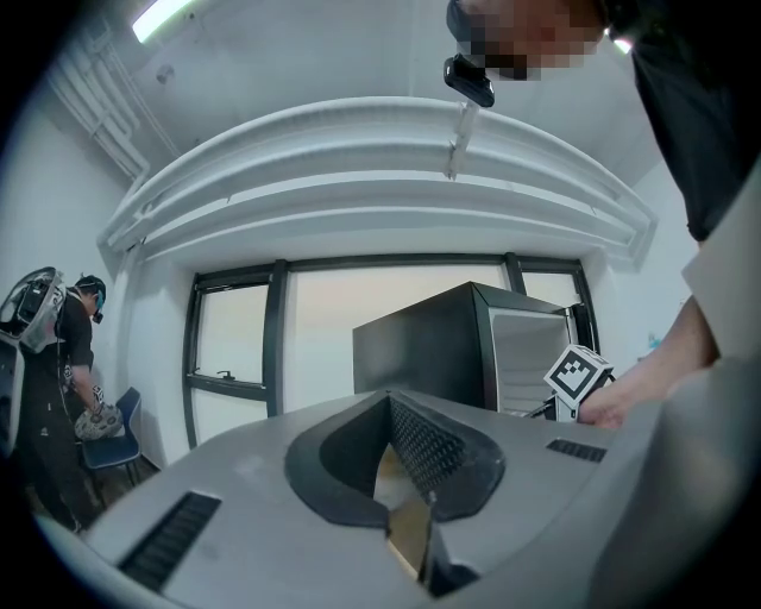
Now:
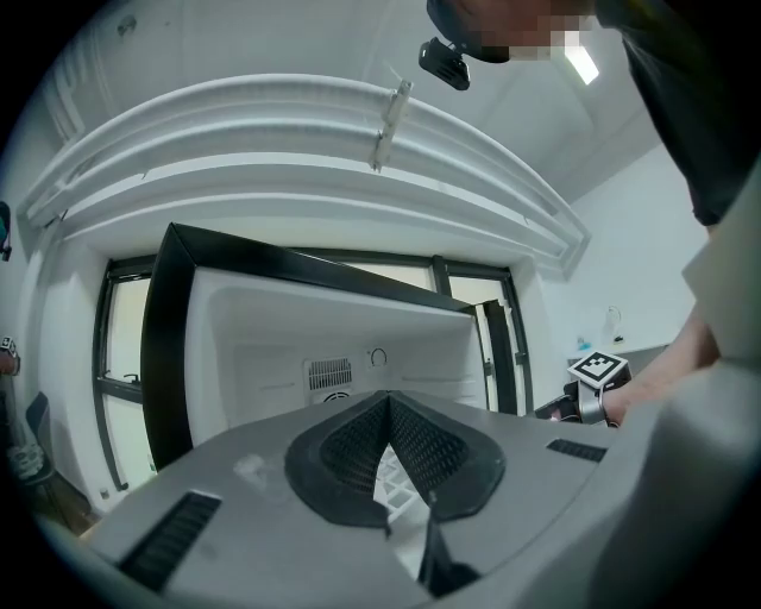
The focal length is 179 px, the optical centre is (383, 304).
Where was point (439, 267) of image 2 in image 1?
[512, 264]
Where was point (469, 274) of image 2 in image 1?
[541, 269]
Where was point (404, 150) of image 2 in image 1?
[476, 157]
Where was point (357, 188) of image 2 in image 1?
[431, 195]
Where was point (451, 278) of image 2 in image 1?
[524, 275]
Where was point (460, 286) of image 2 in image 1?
[533, 282]
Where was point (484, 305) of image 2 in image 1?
[573, 307]
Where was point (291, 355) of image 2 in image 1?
hidden
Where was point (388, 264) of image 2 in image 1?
[463, 264]
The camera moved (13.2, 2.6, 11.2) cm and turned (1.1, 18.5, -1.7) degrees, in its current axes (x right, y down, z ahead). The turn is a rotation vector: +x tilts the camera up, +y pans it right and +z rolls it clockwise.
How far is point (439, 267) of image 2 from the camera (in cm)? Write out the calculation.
Same point in image 1: (512, 264)
Lens distortion: too large to triangulate
Depth by eye ≈ 129.6 cm
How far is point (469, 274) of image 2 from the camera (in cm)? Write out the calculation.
Same point in image 1: (541, 269)
Lens distortion: too large to triangulate
Depth by eye ≈ 141.9 cm
